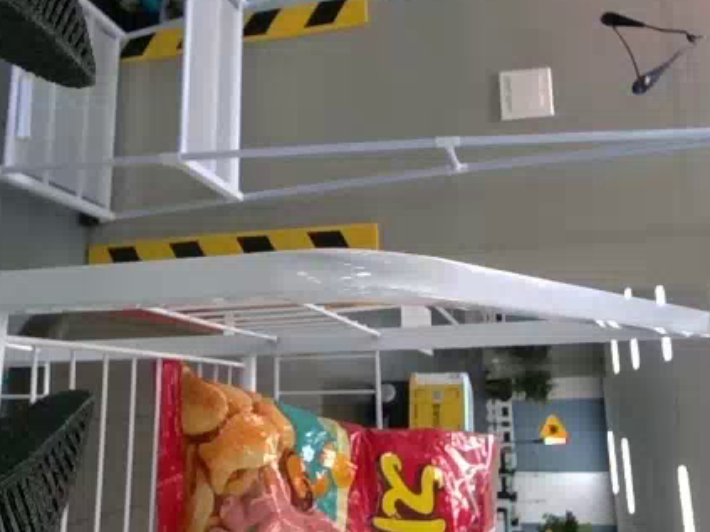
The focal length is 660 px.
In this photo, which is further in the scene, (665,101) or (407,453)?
(665,101)

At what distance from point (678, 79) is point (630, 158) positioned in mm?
210

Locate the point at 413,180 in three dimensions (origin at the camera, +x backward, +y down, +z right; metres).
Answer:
(-1.564, -0.204, 0.140)

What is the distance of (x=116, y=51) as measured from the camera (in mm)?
1777

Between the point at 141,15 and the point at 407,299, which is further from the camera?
the point at 141,15

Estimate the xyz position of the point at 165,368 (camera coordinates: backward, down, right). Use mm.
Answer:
(-380, 59, -109)

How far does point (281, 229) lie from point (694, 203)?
3.044 ft

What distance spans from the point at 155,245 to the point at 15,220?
1.102 ft

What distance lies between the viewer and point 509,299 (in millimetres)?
265

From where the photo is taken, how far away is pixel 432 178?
61.07 inches

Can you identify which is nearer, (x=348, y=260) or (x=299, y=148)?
(x=348, y=260)

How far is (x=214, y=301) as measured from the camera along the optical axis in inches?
8.97

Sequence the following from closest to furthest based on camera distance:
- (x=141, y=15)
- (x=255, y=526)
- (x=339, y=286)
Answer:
1. (x=339, y=286)
2. (x=255, y=526)
3. (x=141, y=15)

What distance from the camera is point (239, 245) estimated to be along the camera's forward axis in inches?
64.58

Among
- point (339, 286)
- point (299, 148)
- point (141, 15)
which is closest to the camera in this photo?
point (339, 286)

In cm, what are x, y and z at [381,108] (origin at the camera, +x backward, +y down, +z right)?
(-161.7, -39.1, 6.7)

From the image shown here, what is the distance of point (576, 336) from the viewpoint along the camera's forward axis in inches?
17.32

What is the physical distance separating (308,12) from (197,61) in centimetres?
41.9

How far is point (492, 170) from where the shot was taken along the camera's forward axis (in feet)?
4.95

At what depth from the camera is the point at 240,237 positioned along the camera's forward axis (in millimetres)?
1641

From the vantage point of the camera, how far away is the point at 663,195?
1400mm

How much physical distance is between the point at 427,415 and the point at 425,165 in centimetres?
339.1

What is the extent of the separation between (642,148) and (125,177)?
1281mm
